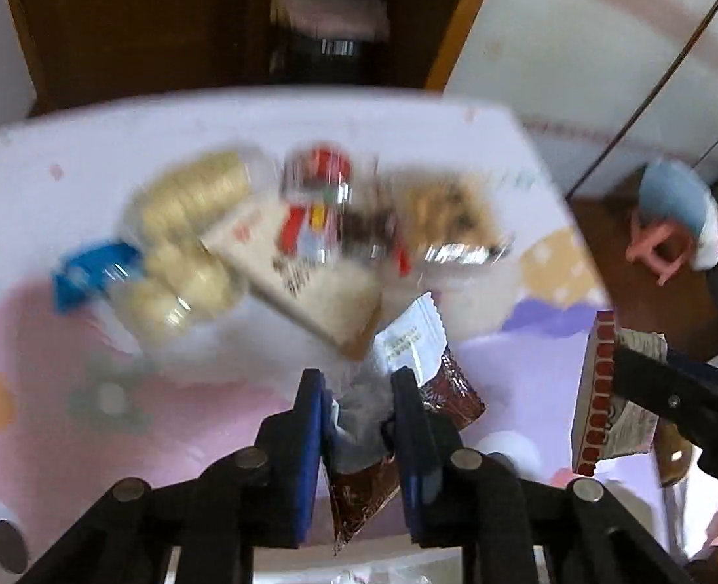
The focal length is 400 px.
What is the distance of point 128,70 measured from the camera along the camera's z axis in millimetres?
1141

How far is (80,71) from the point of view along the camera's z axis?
105.4cm

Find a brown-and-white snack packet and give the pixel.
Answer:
(419, 362)

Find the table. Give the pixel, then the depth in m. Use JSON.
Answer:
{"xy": [26, 328], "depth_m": 0.227}

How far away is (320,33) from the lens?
33.35 inches

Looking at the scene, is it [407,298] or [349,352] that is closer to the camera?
[349,352]

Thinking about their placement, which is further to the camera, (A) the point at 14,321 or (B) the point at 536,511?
(A) the point at 14,321

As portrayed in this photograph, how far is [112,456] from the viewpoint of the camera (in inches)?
8.28

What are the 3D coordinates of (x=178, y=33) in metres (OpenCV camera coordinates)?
(-0.619, -0.888, 1.075)

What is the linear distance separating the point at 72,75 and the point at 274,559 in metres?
1.641

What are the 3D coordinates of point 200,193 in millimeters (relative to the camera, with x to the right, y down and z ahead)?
(-103, -63, 242)

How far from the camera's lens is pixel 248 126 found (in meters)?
0.347

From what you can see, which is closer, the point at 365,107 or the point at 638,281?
the point at 365,107

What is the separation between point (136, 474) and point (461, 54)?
0.910 m

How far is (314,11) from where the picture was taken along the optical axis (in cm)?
81.7

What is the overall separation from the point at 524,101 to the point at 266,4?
86.2 centimetres

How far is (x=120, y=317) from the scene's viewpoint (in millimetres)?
250

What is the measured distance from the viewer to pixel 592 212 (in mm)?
1422

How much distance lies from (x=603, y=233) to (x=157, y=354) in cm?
161.6
